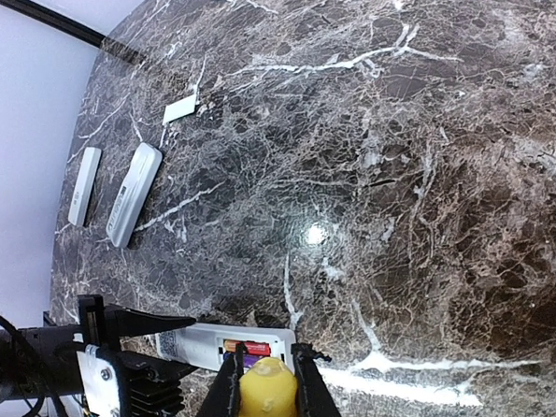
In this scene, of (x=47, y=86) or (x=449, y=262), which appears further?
(x=47, y=86)

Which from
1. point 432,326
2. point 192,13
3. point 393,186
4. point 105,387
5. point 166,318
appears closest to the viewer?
point 105,387

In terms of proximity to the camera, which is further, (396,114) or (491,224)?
(396,114)

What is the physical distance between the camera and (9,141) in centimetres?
53.0

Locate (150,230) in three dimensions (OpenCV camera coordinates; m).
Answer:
(-0.144, 0.025, 0.344)

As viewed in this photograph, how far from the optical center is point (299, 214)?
234 millimetres

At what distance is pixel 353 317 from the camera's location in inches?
7.70

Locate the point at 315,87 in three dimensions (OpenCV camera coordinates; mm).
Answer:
(31, -98, 247)

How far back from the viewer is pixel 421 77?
0.195 m

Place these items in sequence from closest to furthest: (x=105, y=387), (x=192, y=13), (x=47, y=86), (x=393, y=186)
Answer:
1. (x=105, y=387)
2. (x=393, y=186)
3. (x=192, y=13)
4. (x=47, y=86)

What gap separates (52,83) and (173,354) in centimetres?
72.7

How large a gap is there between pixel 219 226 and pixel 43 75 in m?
0.700

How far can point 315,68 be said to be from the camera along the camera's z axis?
0.250 metres

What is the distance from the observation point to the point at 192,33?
1.260 ft

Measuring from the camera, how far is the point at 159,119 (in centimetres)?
38.1

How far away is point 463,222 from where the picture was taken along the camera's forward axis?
0.167 meters

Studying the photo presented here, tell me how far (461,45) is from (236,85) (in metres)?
0.211

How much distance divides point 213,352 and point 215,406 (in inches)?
7.26

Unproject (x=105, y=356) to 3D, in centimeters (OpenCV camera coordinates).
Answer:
(-9.5, 8.2, 14.6)

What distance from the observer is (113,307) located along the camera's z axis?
21.5 centimetres

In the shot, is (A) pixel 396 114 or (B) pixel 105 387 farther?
(A) pixel 396 114

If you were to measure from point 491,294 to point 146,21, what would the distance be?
659mm

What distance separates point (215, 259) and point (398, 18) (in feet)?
0.839
